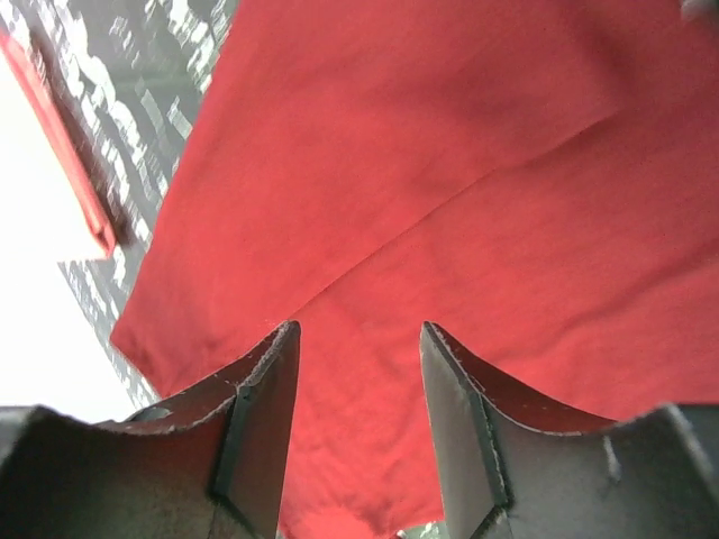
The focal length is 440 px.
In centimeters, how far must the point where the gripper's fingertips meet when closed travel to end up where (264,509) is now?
6.5

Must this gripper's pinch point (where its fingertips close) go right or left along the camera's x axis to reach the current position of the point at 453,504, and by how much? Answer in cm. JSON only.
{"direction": "right", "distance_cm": 2.2}

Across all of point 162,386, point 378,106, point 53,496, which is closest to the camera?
point 53,496

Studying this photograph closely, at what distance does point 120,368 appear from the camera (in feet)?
2.200

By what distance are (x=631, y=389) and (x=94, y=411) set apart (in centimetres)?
78.9

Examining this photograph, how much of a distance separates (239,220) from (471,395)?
0.258 metres

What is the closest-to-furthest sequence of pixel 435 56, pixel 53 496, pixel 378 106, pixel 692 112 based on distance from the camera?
pixel 53 496 < pixel 692 112 < pixel 435 56 < pixel 378 106

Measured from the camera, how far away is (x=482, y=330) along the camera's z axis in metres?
0.227

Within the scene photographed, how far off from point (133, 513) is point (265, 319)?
0.302 metres

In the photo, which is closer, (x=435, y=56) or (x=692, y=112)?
(x=692, y=112)

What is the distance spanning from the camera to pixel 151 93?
31.9 cm

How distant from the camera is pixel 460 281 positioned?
22.3 cm

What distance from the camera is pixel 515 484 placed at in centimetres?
6.0

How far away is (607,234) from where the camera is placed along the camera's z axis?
0.173 m

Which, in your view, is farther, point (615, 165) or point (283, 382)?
point (615, 165)

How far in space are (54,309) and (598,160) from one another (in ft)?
2.534

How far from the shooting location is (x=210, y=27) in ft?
0.838

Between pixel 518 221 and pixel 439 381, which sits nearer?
pixel 439 381

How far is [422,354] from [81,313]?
2.292 ft

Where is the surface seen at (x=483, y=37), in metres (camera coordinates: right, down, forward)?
(0.046, -0.091, 0.168)

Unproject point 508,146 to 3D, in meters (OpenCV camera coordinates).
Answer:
(0.060, -0.053, 0.182)

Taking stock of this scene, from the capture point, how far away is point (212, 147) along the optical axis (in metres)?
0.295

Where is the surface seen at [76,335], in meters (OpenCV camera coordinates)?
(-0.460, 0.098, 0.698)

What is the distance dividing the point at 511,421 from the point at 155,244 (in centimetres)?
39.8

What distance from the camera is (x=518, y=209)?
19.0 centimetres

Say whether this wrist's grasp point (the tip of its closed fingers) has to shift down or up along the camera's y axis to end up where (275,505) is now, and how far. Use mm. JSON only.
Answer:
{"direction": "down", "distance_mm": 39}

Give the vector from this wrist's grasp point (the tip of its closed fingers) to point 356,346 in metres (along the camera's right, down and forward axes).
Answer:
(-0.003, 0.029, 0.145)
